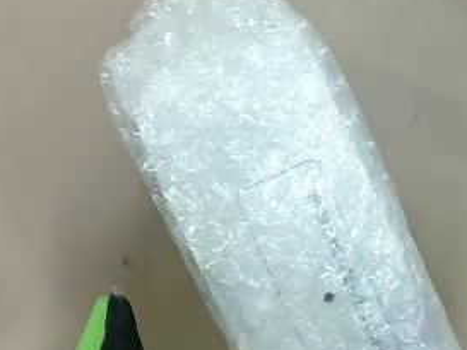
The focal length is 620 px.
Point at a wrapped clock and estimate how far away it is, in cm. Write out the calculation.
Position in the image: (284, 318)
Endpoints: (203, 296), (398, 200)
Span in pixels = √((398 - 203)² + (296 - 200)²) = 217 px
Real span ≈ 5.4 cm
Distance = focal length × real span / span in pixels = 620 × 5.4 / 217 = 15.4 cm
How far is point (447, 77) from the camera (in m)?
0.22
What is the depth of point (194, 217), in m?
0.15
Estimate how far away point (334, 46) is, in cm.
22.1
